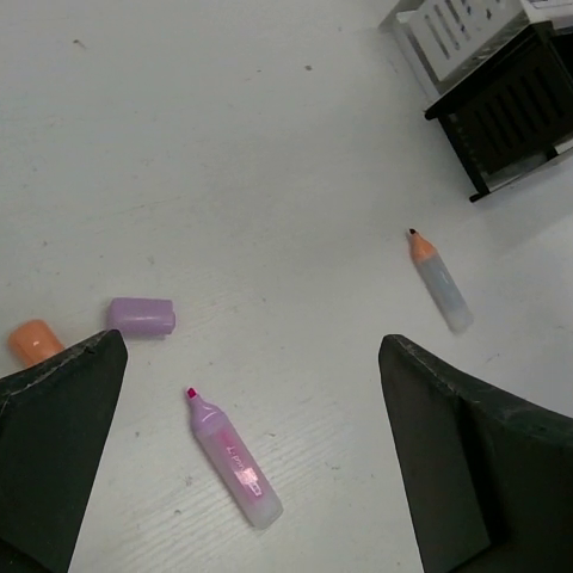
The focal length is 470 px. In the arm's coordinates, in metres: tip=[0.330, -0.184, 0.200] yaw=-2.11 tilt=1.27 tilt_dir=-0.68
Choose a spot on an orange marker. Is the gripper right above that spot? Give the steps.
Orange marker: at (444, 291)
Going straight down, the gripper lands at: (143, 403)
Offset right in the picture: about 0.258 m
Offset up in the picture: about 0.112 m
Picture right, in the arm's axes = (cos(yaw), sin(yaw)) = (cos(-2.11), sin(-2.11)) = (-0.513, -0.858)
Picture up, in the arm's axes = (-sin(yaw), cos(yaw)) = (0.858, -0.513)
Move = offset right * picture right + offset up * picture up = 0.258 * (-0.513, -0.858) + 0.112 * (0.858, -0.513) = (-0.036, -0.279) m
Goal = tip + move = (0.330, -0.184) + (-0.036, -0.279) = (0.294, -0.463) m
Length of the move = sqrt((-0.036)^2 + (-0.279)^2) = 0.281 m
Lined up (within 0.02 m)? 0.281 >= 0.02, so no
